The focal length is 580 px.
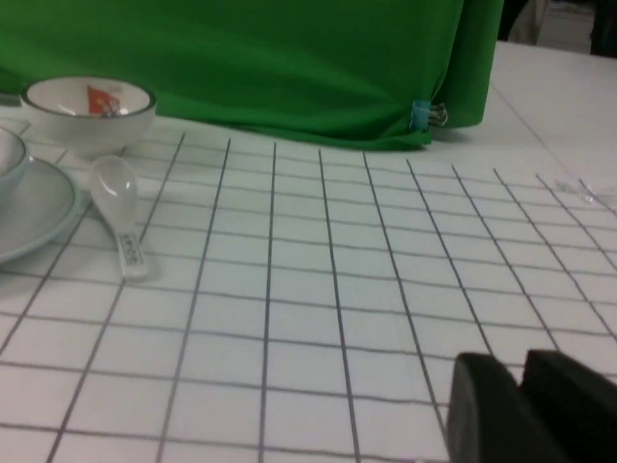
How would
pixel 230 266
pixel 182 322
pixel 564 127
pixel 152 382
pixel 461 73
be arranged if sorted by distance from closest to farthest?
pixel 152 382 < pixel 182 322 < pixel 230 266 < pixel 461 73 < pixel 564 127

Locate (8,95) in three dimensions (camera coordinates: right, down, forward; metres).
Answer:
(-0.320, -0.145, 0.622)

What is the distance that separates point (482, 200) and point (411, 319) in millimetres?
225

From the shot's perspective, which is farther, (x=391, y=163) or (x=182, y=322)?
(x=391, y=163)

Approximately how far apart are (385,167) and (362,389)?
324mm

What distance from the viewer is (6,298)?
352 millimetres

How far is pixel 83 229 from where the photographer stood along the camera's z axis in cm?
42.8

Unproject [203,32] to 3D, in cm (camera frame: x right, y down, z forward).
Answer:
(-10.9, -20.6, 60.9)

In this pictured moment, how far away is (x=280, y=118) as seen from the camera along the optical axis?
0.64 m

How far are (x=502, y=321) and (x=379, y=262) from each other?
9.8cm

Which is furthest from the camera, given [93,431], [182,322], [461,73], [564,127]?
[564,127]

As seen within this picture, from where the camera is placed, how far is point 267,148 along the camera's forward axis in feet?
1.99

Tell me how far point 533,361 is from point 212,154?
0.50 metres

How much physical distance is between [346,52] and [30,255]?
1.249 ft

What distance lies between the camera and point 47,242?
1.335 ft

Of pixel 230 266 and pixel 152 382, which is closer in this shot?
pixel 152 382

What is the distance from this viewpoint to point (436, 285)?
17.02 inches

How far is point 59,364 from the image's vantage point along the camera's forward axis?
1.025 feet

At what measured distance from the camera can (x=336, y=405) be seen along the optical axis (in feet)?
1.04

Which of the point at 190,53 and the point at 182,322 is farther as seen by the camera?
the point at 190,53

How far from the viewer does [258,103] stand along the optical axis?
64.1 centimetres

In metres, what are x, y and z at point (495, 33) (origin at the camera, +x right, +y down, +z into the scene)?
(0.205, -0.218, 0.652)

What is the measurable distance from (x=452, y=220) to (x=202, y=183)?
227 mm
